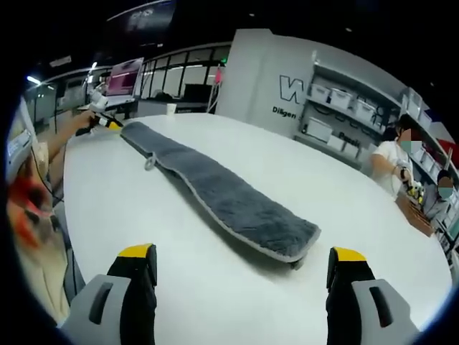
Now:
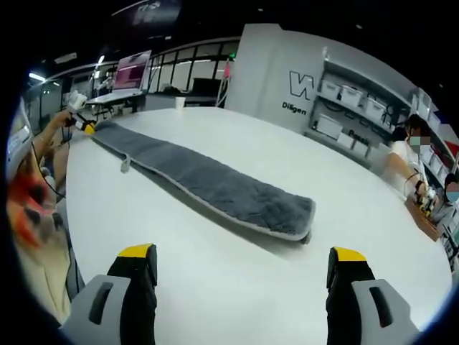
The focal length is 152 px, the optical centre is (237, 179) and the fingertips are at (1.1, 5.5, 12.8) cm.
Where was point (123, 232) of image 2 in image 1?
[122, 229]
